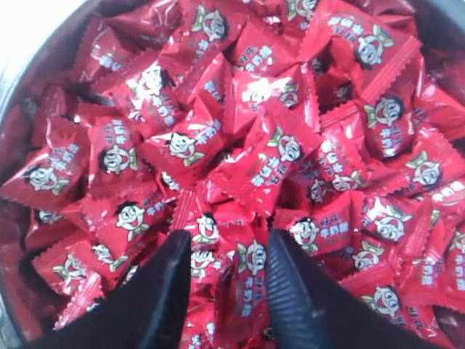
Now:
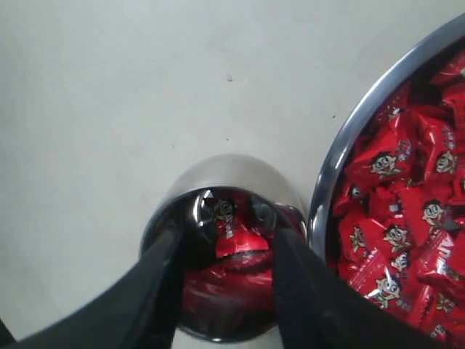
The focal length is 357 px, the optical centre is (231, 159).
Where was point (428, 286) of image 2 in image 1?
hidden
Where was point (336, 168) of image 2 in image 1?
out of view
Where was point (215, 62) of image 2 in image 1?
out of view
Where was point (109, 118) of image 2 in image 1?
out of view
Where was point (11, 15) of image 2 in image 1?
out of view
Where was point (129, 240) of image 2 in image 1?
out of view
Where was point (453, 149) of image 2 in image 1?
[123, 142]
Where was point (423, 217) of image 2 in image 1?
[117, 224]
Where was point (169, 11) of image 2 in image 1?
out of view
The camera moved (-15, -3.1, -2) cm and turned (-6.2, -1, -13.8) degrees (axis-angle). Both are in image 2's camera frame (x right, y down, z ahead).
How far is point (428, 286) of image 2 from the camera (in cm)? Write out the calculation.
Same point in image 1: hidden, so can't triangulate
Estimated depth ≈ 19.8 cm
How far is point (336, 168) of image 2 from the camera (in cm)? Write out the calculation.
Same point in image 1: out of view, so can't triangulate
Estimated depth ≈ 17.2 cm
